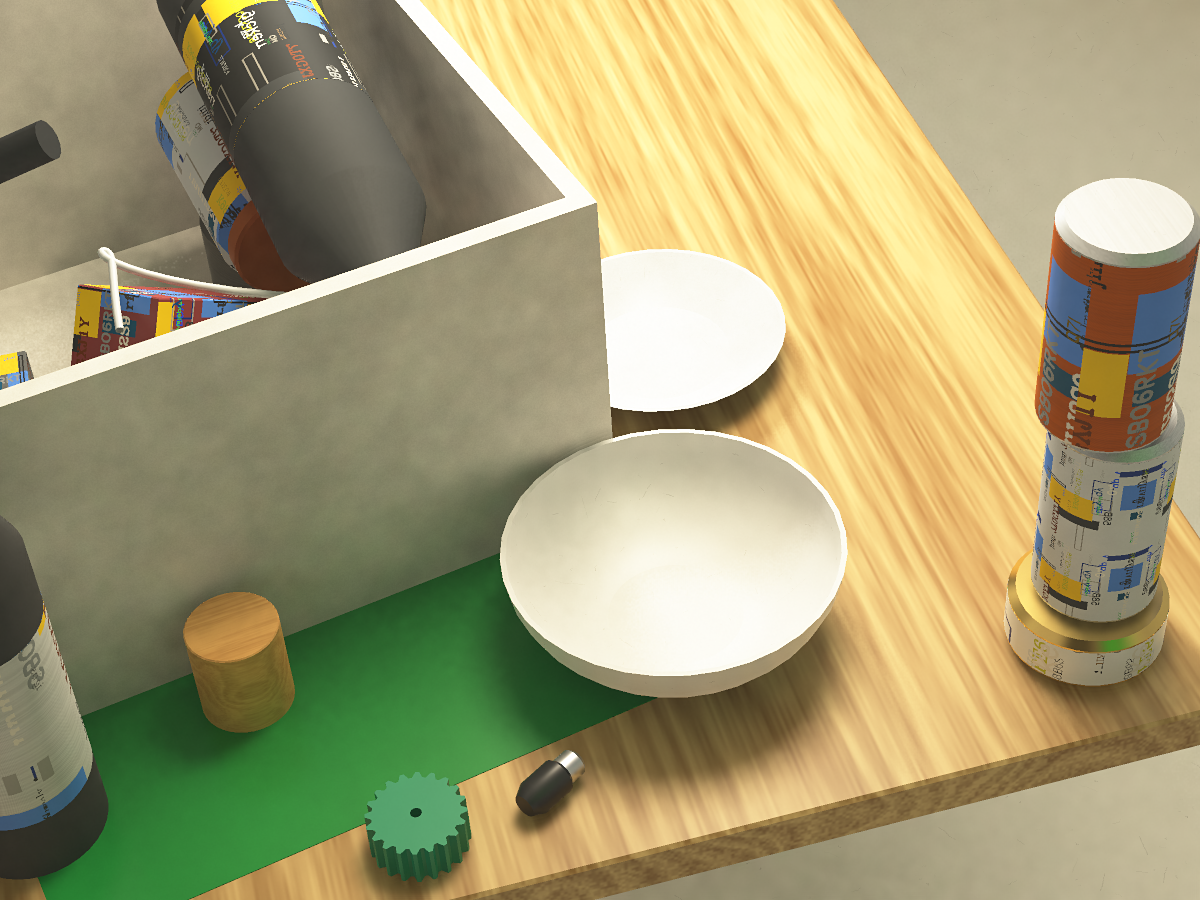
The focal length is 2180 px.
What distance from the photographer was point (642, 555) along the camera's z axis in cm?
123.6

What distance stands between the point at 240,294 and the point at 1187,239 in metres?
0.524

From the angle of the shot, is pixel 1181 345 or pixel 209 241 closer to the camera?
pixel 1181 345

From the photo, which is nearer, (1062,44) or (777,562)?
(777,562)

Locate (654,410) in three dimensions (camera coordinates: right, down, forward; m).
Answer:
(0.032, -0.024, 1.299)

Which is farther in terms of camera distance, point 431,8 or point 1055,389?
point 431,8

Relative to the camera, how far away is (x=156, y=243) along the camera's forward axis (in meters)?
1.484

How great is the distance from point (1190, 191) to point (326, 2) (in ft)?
6.010

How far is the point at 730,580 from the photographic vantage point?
4.001ft

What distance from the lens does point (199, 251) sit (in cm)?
147.4

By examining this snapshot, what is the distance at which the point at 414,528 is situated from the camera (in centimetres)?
120.8

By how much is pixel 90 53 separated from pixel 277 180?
253mm

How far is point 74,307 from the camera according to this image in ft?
4.713

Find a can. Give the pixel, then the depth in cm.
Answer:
[1115,314], 99.5 cm

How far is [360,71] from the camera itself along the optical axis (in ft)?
4.622

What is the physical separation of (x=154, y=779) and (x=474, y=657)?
0.598 ft

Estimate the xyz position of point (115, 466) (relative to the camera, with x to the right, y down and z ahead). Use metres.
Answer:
(-0.241, 0.008, 1.084)

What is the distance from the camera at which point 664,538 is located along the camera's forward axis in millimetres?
1241
